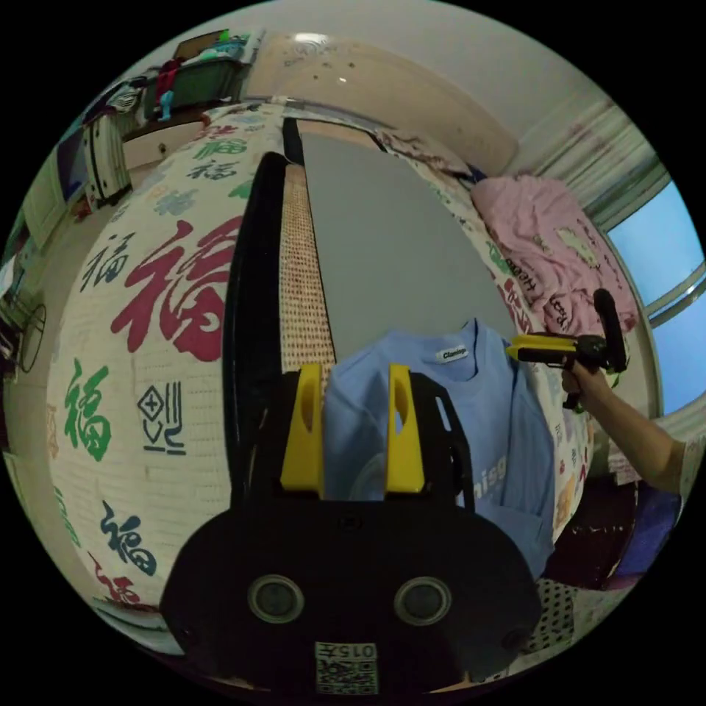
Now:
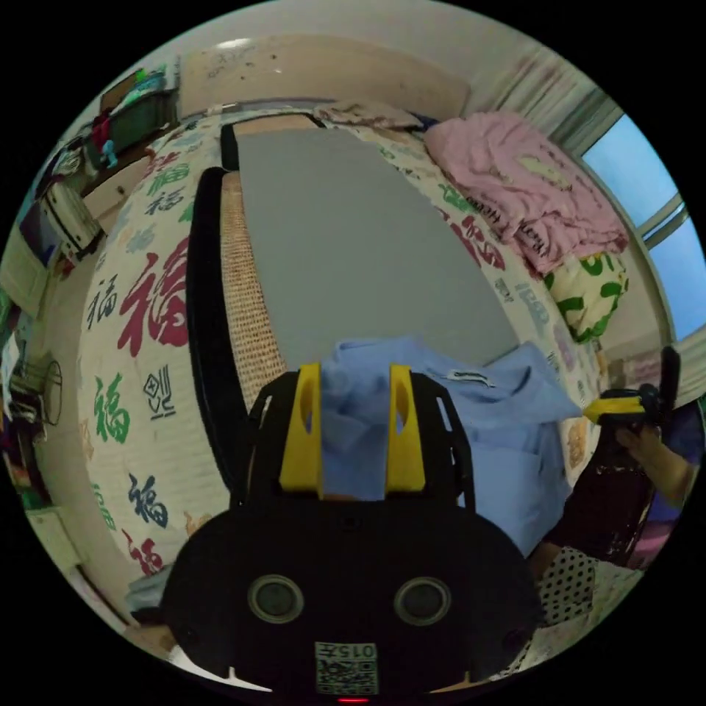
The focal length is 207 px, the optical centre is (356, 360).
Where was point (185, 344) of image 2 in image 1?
[216, 361]
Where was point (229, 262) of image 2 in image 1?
[288, 267]
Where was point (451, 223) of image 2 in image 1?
[497, 284]
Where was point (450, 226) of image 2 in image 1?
[496, 286]
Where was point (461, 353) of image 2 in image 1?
[501, 422]
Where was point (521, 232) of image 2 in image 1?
[549, 304]
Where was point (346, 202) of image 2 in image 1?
[415, 239]
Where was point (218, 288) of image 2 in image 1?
[272, 296]
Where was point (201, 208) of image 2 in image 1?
[261, 190]
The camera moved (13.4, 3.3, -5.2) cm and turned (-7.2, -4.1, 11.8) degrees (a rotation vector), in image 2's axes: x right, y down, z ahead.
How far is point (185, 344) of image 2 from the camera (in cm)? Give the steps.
Match in image 1: (216, 361)
Lens distortion: too large to triangulate
Estimated depth ≈ 27.0 cm
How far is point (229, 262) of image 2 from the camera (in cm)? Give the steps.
Match in image 1: (288, 267)
Lens distortion: too large to triangulate
Estimated depth ≈ 33.7 cm
